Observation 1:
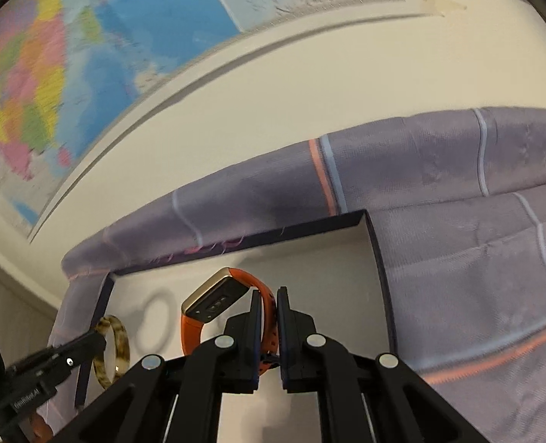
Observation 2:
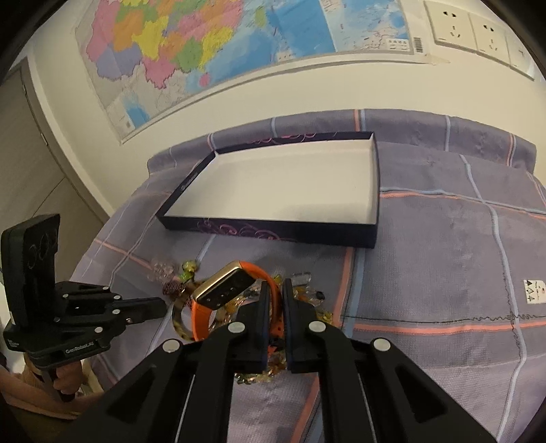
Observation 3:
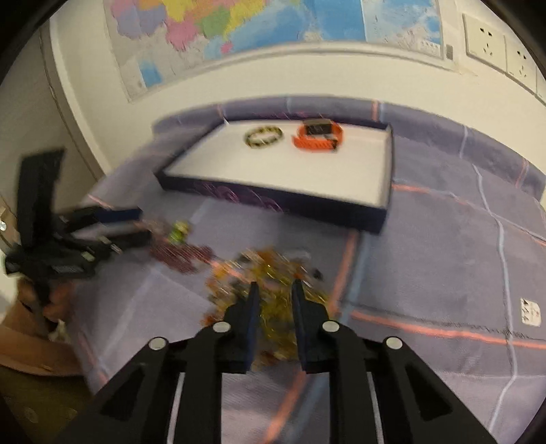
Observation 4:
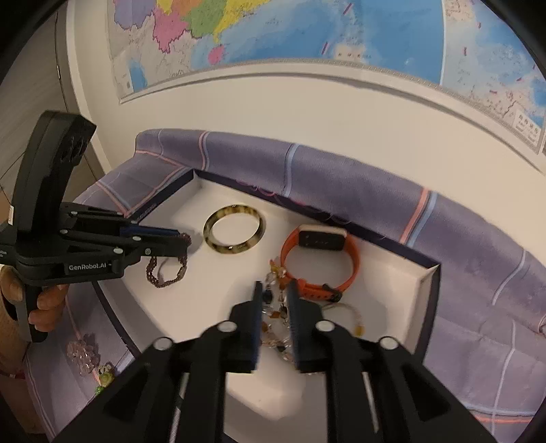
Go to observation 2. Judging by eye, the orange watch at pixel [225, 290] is 13 cm from the camera.
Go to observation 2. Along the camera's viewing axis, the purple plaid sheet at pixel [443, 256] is 14 cm out.
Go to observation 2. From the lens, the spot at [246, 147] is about 35 cm away.
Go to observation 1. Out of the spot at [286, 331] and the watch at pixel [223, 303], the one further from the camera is the watch at pixel [223, 303].
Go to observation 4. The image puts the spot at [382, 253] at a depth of 16 cm.
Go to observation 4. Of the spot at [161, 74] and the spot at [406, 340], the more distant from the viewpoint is the spot at [161, 74].
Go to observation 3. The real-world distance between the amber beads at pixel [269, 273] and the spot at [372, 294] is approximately 8 cm.
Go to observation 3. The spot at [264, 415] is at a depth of 9 cm.
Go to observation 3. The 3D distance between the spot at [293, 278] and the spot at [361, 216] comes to 7 cm.
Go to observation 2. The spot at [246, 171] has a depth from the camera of 33 cm.
